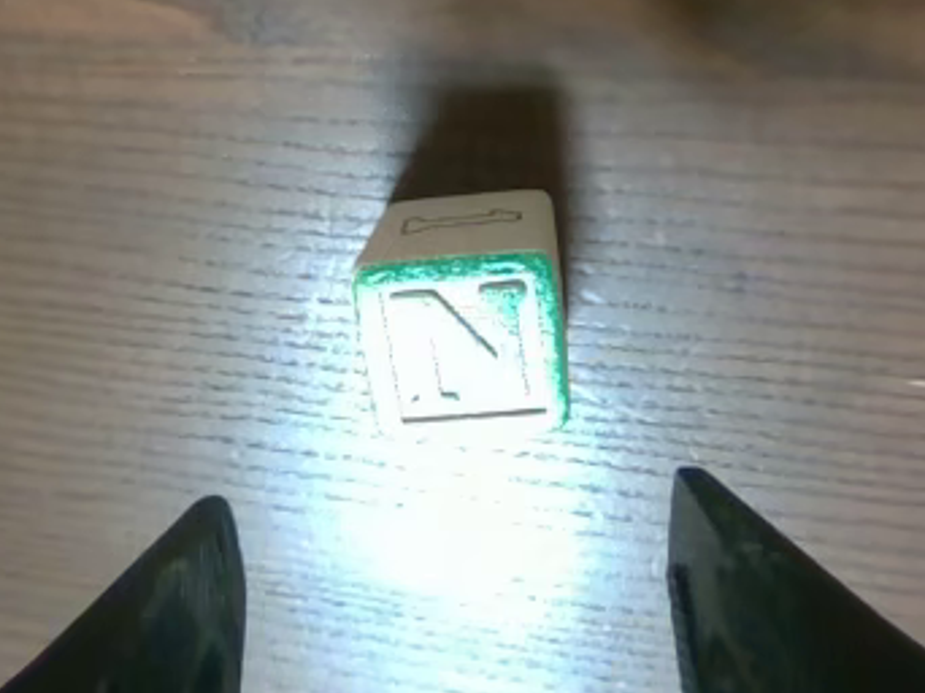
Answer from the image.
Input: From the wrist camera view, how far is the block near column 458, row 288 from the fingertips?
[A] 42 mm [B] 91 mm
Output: [A]
